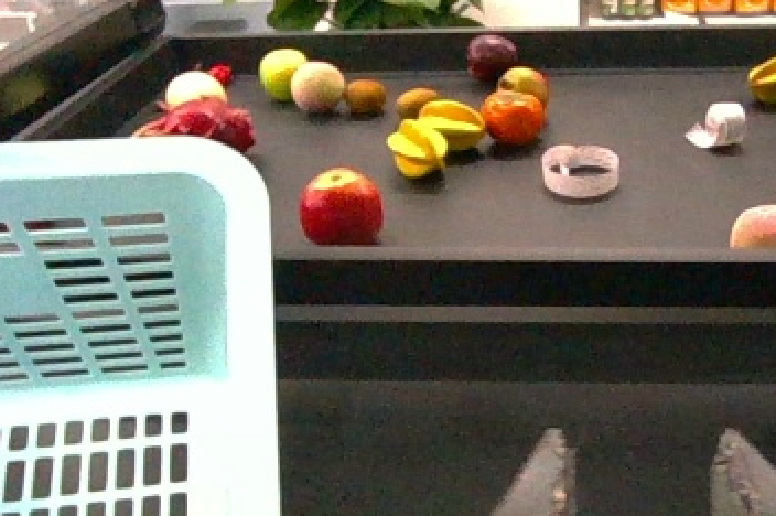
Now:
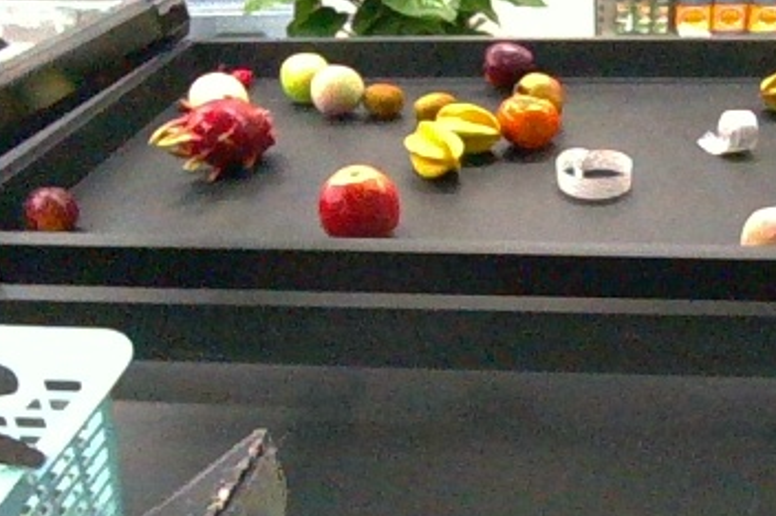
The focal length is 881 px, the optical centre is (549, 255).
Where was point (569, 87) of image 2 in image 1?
[554, 79]
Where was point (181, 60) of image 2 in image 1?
[158, 58]
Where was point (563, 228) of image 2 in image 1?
[550, 230]
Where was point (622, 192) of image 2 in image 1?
[609, 190]
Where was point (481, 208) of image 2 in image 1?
[466, 209]
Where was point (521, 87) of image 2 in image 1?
[505, 81]
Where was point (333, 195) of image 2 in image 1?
[315, 200]
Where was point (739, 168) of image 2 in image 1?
[728, 163]
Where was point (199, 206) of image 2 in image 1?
hidden
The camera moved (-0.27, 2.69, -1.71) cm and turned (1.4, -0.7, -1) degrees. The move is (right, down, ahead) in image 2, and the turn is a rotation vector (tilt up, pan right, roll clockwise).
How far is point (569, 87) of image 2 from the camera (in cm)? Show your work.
In image 1: (554, 79)
Lens distortion: small
Without the rotation = (554, 79) rotated by (-1.4, 0.7, 1) degrees = (568, 101)
Shift in y = 101 - 87 = 14 px
Pixels from centre = 101 - 255 = -154 px
Depth = (focal length * move down - pixels from centre * move ahead) / shift = (881 * 2.69 - (-154) * (-1.71)) / 14 = (2369.89 - 263.34) / 14 = 2106.55 / 14 = 150.5 cm
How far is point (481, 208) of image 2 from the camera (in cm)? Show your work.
In image 1: (466, 209)
Lens distortion: small
Without the rotation = (466, 209) rotated by (-1.4, 0.7, 1) degrees = (478, 229)
Shift in y = 229 - 208 = 21 px
Pixels from centre = 229 - 255 = -26 px
Depth = (focal length * move down - pixels from centre * move ahead) / shift = (881 * 2.69 - (-26) * (-1.71)) / 21 = (2369.89 - 44.46) / 21 = 2325.43 / 21 = 110.7 cm
